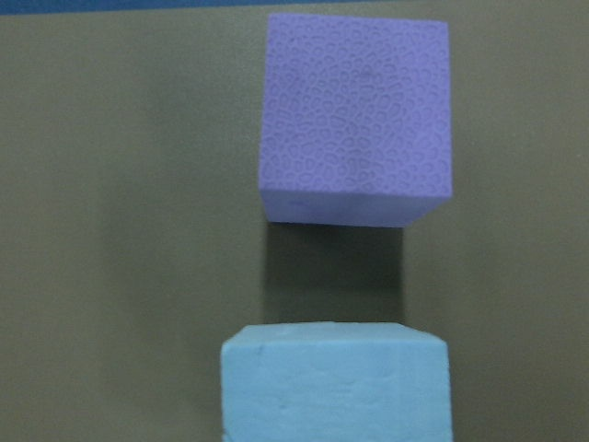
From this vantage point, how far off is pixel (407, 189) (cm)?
about 13.2 cm
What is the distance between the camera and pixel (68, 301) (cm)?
about 18.3 cm
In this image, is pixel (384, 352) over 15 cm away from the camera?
no
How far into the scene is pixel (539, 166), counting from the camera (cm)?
about 19.7 cm
